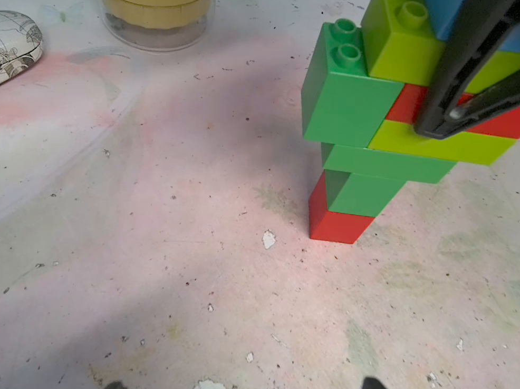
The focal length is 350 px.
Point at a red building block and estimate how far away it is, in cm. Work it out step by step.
Location: (333, 227)
Opposite edges: (309, 198), (356, 240)
Size in pixels = √((356 − 309)² + (240 − 198)²) = 63 px
True size ≈ 4.2 cm
Distance from the camera = focal length × true size ÷ size in pixels = 350 × 4.2 ÷ 63 = 23.3 cm
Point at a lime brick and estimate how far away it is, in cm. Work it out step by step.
Location: (466, 148)
Opposite edges: (375, 134), (503, 152)
Size in pixels = √((503 − 375)² + (152 − 134)²) = 129 px
True size ≈ 5.5 cm
Distance from the camera = focal length × true size ÷ size in pixels = 350 × 5.5 ÷ 129 = 14.9 cm
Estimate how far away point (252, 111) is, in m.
0.308
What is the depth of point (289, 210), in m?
0.262
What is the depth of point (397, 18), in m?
0.114
